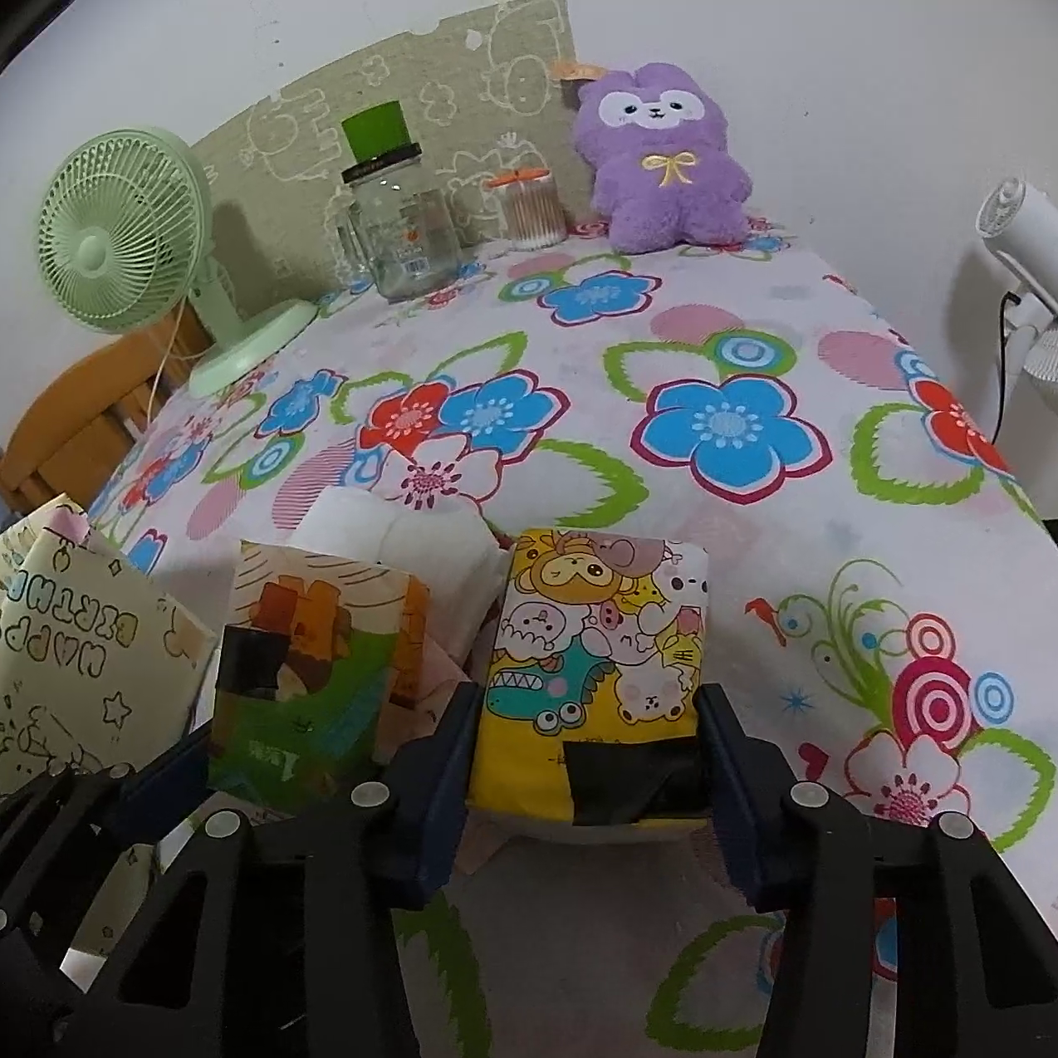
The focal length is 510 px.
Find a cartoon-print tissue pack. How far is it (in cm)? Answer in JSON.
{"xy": [323, 637], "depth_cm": 11.3}
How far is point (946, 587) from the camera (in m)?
0.14
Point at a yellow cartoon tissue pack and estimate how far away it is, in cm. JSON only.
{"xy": [585, 731], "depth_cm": 10.0}
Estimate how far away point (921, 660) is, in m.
0.12
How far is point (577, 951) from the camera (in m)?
0.10
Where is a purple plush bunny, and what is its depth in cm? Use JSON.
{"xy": [650, 131], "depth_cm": 29.7}
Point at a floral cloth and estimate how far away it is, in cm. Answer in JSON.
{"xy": [904, 629], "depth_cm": 13.2}
